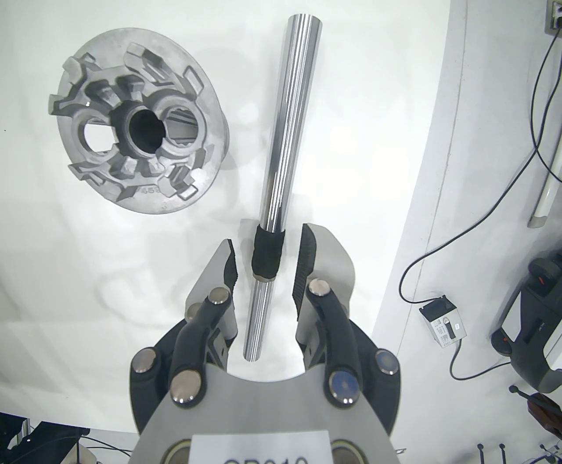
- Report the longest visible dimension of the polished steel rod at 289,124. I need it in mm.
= 221
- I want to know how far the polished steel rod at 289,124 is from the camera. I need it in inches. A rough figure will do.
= 4
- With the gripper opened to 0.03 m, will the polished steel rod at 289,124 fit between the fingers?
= yes
